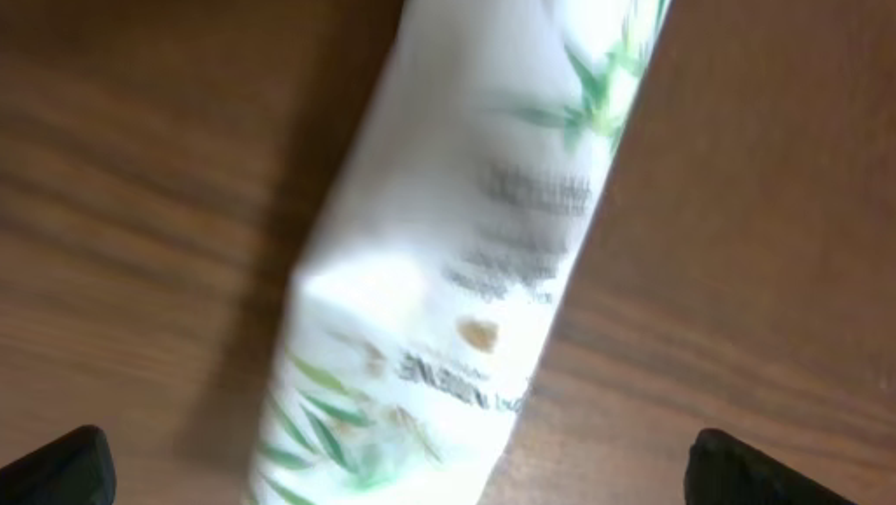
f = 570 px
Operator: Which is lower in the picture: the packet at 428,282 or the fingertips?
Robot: The fingertips are lower in the picture.
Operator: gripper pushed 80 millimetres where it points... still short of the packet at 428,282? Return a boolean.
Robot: False
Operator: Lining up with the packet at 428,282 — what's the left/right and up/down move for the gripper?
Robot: It needs 8 millimetres to the right and 14 millimetres up.
